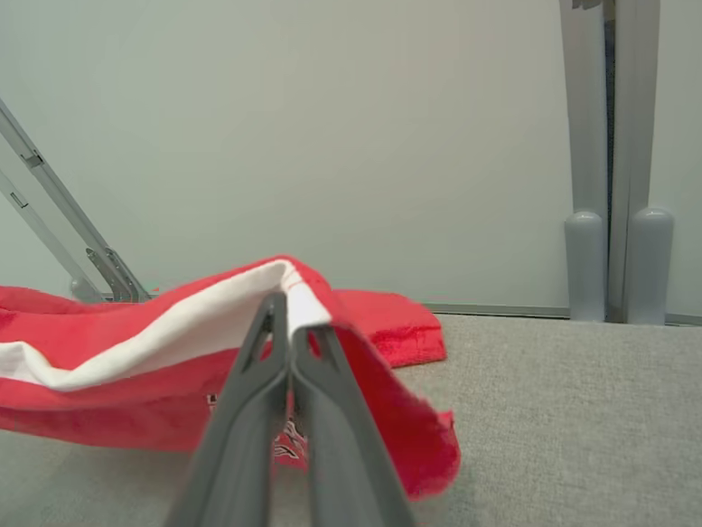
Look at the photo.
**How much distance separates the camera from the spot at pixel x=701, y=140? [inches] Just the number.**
19.2

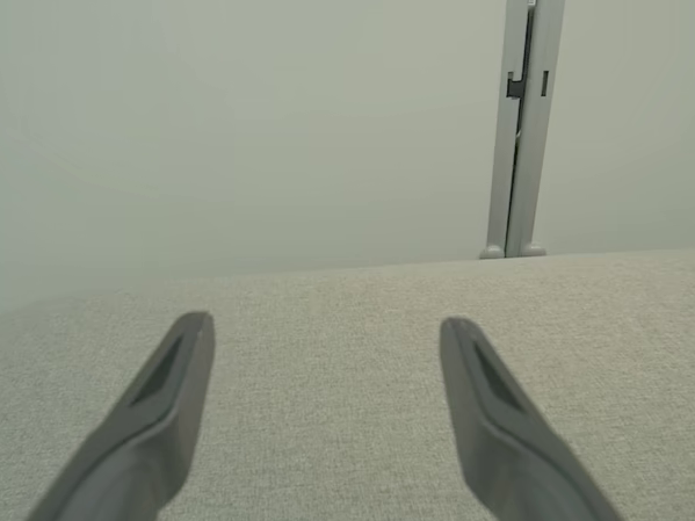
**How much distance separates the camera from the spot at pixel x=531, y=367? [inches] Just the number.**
14.5

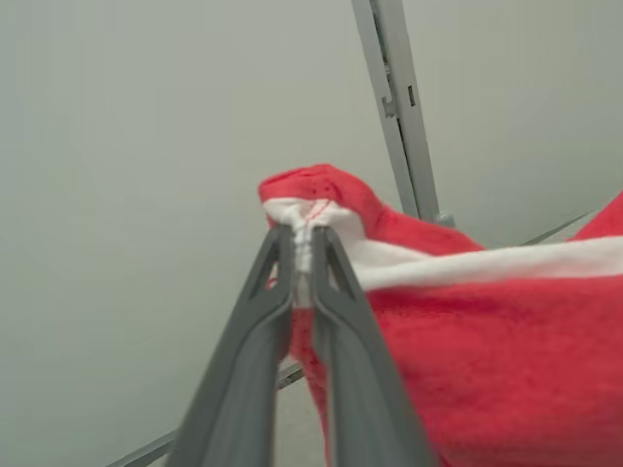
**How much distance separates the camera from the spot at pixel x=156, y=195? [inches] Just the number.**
23.7

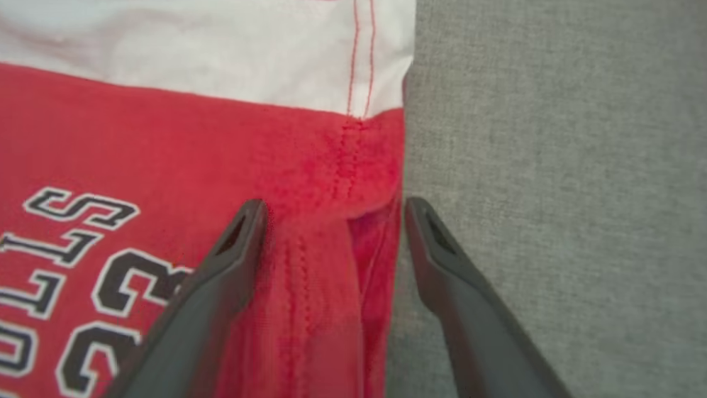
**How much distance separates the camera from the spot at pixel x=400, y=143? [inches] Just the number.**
4.1

